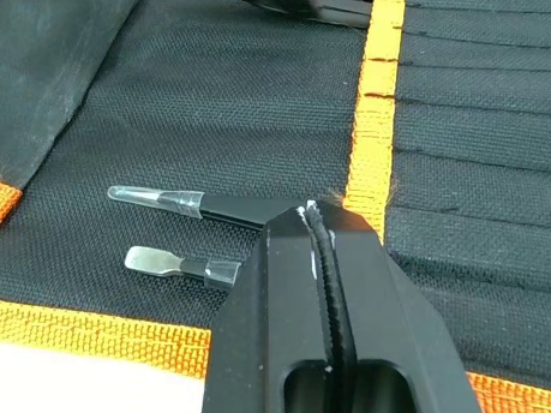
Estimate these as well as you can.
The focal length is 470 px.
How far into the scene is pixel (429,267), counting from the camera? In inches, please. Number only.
4.0
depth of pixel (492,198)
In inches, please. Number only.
4.2
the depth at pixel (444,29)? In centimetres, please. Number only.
13.9
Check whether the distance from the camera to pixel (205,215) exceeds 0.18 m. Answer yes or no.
no
